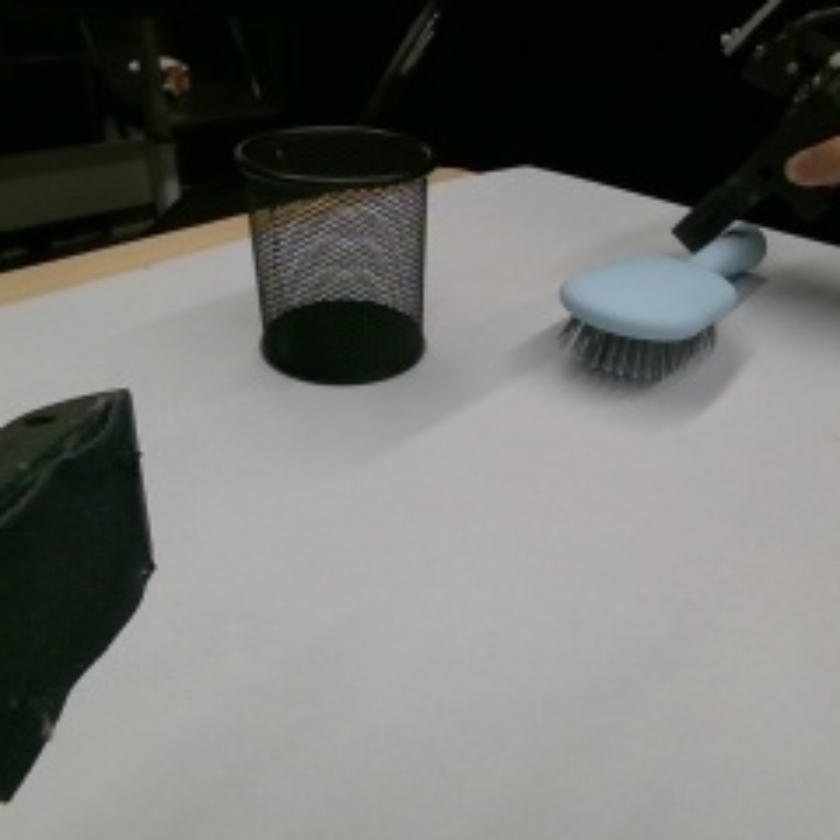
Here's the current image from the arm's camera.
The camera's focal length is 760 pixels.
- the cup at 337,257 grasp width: 8 centimeters
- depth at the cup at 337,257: 32 centimeters
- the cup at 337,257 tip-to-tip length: 13 centimeters
